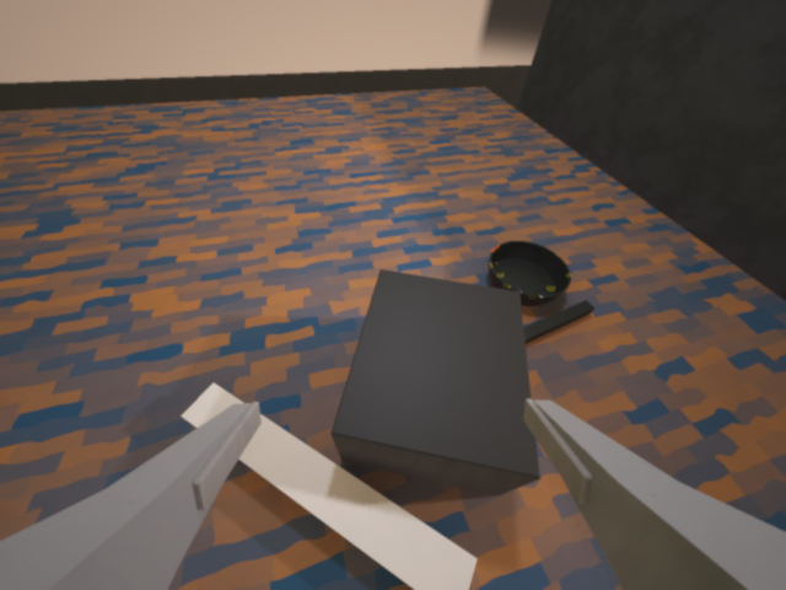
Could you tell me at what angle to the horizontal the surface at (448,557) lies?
0 deg

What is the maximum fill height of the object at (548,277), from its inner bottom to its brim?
19 millimeters

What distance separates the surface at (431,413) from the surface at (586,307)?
208 millimeters

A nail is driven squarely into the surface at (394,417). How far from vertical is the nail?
0 deg

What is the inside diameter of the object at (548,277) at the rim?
75 millimeters

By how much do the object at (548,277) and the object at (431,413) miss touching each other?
44 millimeters

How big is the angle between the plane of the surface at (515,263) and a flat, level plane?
2 deg

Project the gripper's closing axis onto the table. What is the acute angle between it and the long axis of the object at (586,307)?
25 deg

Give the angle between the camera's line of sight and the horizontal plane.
50 deg

